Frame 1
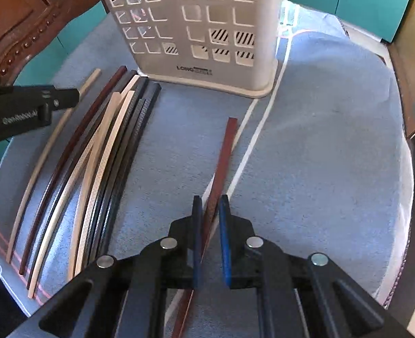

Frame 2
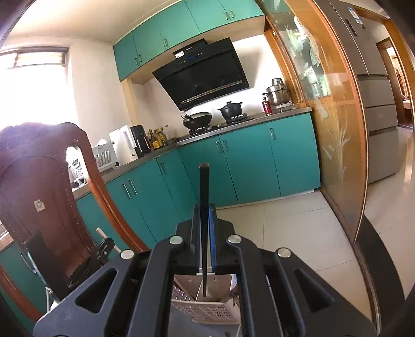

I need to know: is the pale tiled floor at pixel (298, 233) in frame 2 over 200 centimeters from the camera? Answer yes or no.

No.

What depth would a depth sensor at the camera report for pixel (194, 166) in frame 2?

158.3 centimeters.

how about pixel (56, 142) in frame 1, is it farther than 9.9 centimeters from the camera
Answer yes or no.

Yes.

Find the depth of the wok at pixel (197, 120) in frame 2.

156.0 centimeters.

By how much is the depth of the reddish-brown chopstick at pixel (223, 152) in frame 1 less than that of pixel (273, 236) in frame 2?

90.5 centimeters.

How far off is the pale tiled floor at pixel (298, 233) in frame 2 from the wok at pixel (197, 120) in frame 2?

136.6 centimeters.

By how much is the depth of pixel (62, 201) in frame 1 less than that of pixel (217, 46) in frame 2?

110.4 centimeters.

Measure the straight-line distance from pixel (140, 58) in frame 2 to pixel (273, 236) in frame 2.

222.8 centimeters.

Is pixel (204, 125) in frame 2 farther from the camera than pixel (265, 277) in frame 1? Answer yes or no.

Yes.

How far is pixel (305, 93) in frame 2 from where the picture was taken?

115.9 centimeters.

